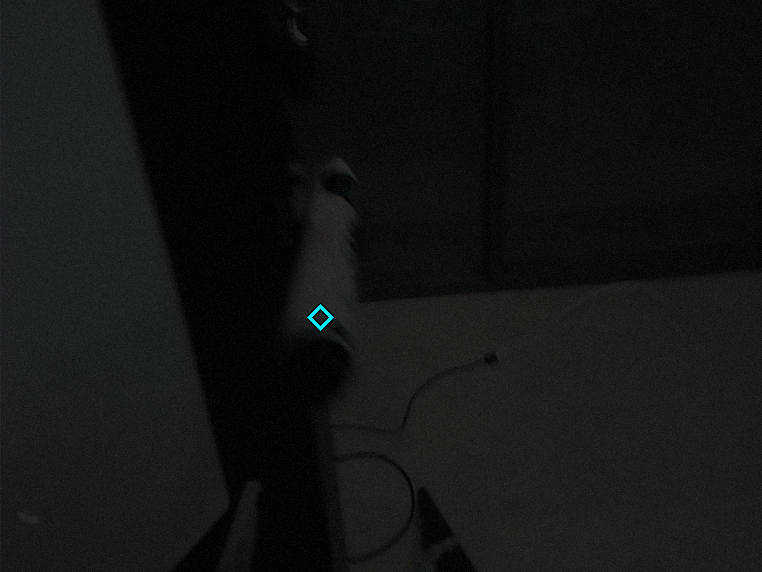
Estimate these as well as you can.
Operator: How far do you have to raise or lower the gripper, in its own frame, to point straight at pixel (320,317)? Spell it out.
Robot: two centimetres up
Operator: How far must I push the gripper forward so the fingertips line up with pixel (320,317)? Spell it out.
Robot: three centimetres
